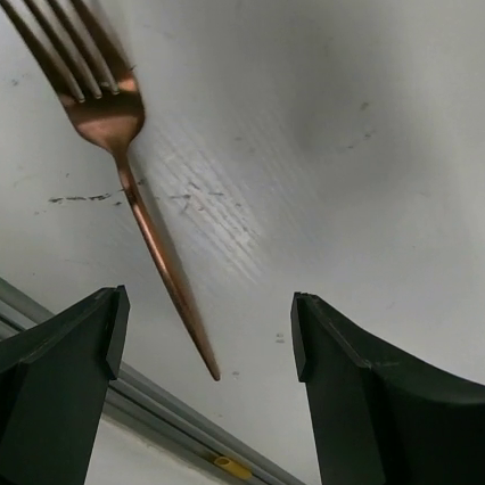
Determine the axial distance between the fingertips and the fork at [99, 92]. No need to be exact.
0.05 metres.
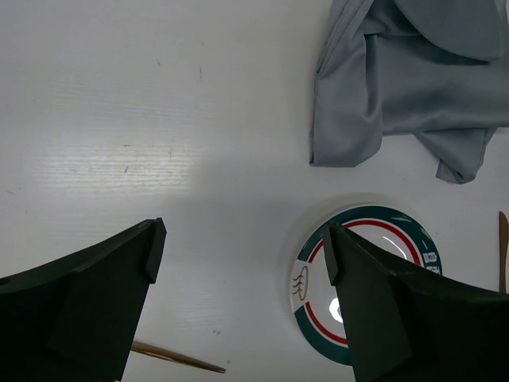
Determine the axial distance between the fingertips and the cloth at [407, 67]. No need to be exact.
0.27 metres.
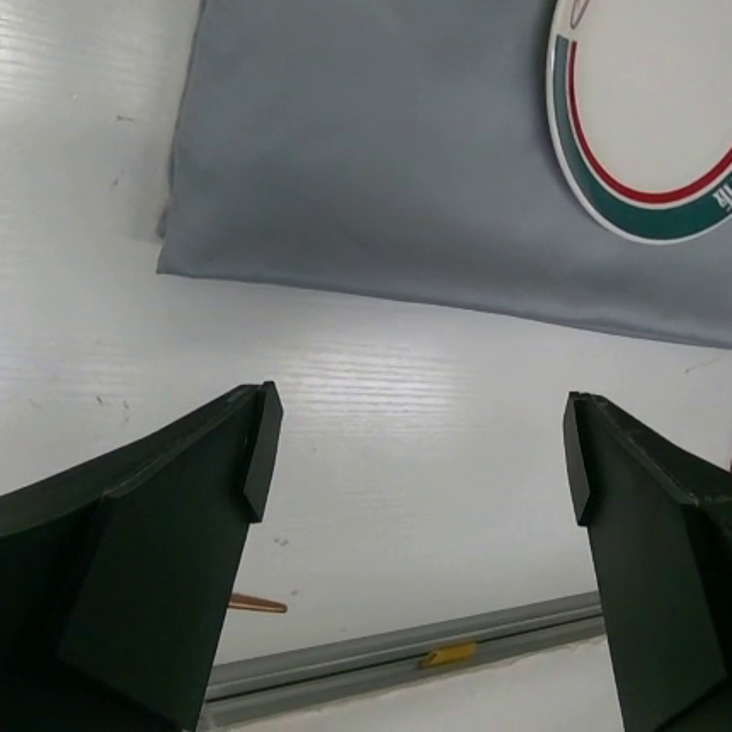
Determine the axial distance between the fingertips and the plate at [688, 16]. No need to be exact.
0.29 metres.
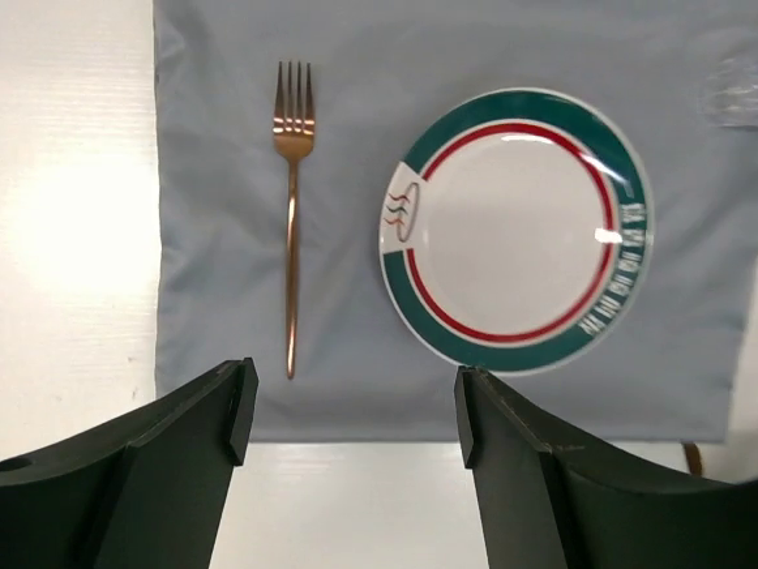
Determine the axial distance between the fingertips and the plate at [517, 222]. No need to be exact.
0.21 metres.
